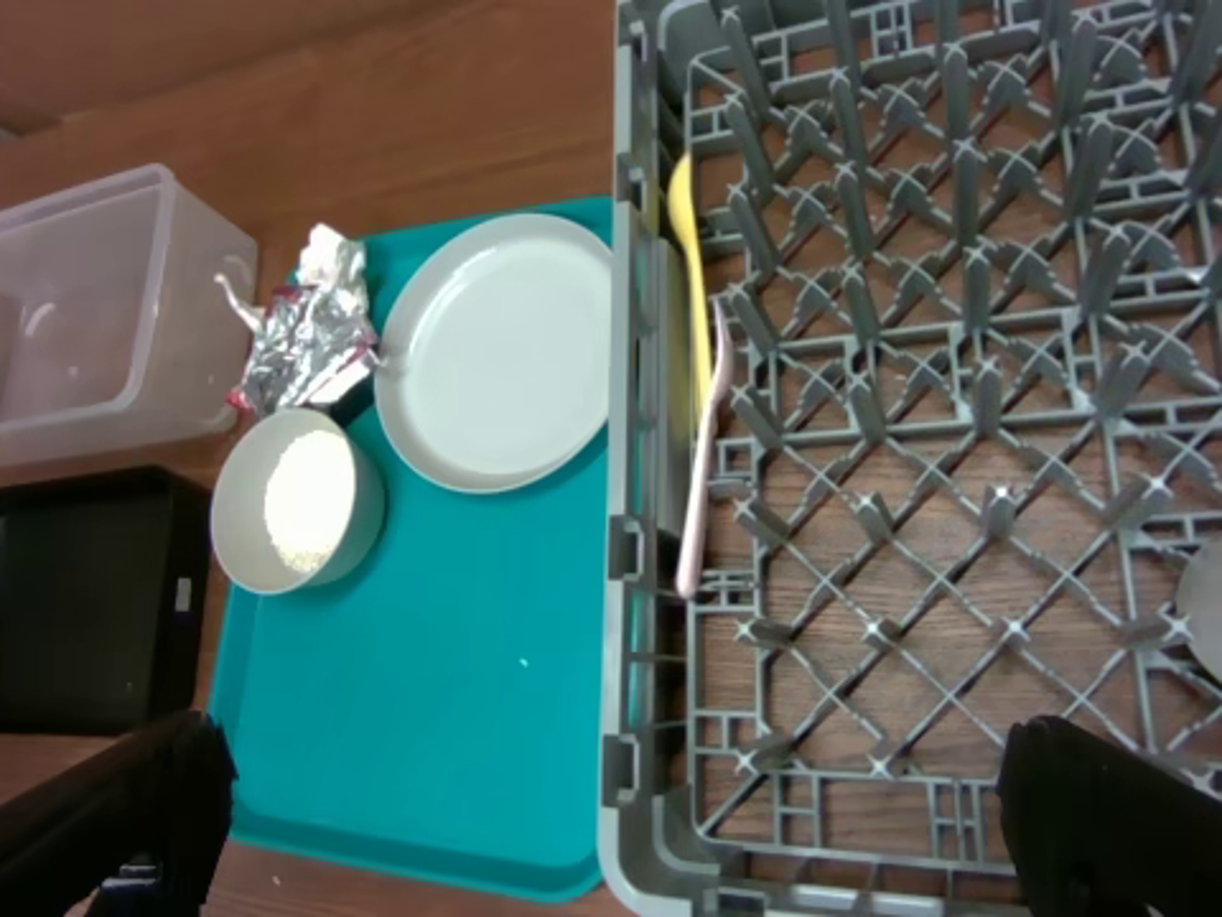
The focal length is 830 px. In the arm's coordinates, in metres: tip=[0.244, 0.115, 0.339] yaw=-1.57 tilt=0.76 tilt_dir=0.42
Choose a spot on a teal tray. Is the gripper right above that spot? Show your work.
Teal tray: pixel (403, 704)
Going straight down, the gripper lands at: (869, 693)
Offset right in the image ~ -0.277 m
Offset up in the image ~ -0.010 m
Image right, in the arm's axes = (cos(yaw), sin(yaw)) = (cos(-1.57), sin(-1.57)) = (0.001, -1.000)
Image up, in the arm's axes = (-sin(yaw), cos(yaw)) = (1.000, 0.001)
Move = offset right * image right + offset up * image up = -0.277 * (0.001, -1.000) + (-0.010) * (1.000, 0.001) = (-0.010, 0.277) m
Goal = tip + move = (0.244, 0.115) + (-0.010, 0.277) = (0.234, 0.392) m
Length of the move = sqrt((-0.010)**2 + 0.277**2) = 0.277 m
Lined up (within 0.02 m)? 0.277 >= 0.02, so no
